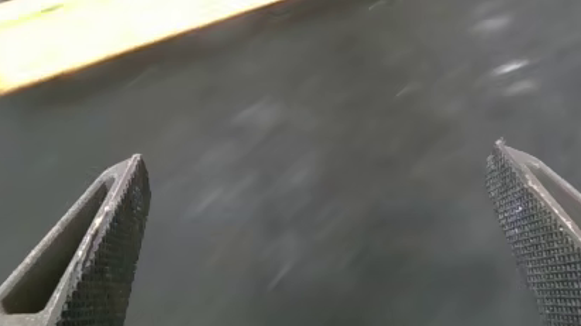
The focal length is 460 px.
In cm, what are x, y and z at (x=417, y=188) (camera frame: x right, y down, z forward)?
(8.2, 1.6, 29.4)

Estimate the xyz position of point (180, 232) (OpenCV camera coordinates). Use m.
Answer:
(-0.070, 0.044, 0.286)

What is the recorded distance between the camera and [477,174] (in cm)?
29.7

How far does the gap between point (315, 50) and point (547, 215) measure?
25.4 cm

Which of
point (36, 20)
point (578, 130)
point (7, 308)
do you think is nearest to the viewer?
point (7, 308)

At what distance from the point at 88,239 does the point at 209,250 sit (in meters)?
0.198

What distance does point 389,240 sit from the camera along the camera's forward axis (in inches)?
11.13

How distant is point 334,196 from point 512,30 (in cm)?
17.9

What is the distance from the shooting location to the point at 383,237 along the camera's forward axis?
0.930 ft

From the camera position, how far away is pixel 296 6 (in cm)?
34.2

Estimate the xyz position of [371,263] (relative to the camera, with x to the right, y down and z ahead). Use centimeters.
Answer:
(4.9, 6.1, 27.8)

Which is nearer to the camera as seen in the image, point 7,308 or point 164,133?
point 7,308

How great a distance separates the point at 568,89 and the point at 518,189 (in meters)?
0.258

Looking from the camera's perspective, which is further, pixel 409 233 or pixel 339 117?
pixel 339 117

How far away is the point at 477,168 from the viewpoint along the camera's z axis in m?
0.298

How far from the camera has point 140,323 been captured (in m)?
0.267

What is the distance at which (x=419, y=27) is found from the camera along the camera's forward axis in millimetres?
334

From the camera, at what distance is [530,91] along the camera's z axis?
0.317 meters

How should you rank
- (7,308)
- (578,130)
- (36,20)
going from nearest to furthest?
(7,308), (36,20), (578,130)

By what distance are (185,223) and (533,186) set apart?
0.740ft

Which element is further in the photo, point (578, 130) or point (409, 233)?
point (578, 130)

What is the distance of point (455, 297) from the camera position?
27.1cm

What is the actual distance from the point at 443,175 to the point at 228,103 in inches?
5.96
